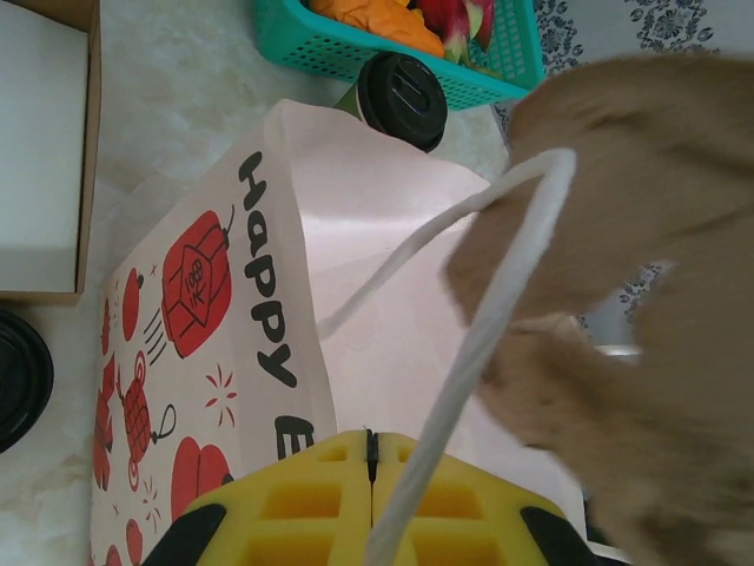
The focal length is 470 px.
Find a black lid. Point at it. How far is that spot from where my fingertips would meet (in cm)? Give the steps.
Where the fingertips would meet: pixel (373, 456), depth ~ 9.4 cm
Black lid: pixel (401, 100), depth ~ 36.4 cm
Forward = object depth - fingertip depth = 36.4 - 9.4 = 27.0 cm
Right of the fingertips ~ 2.4 cm
Down from the fingertips ~ -18.0 cm
Straight-line distance = sqrt(forward**2 + right**2 + down**2) = sqrt(27.0**2 + 2.4**2 + (-18.0)**2) = 32.5 cm
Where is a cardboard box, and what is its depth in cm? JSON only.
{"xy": [47, 142], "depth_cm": 31.0}
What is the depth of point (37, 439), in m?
0.290
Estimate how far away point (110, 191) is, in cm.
34.0
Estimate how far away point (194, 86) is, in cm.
39.3
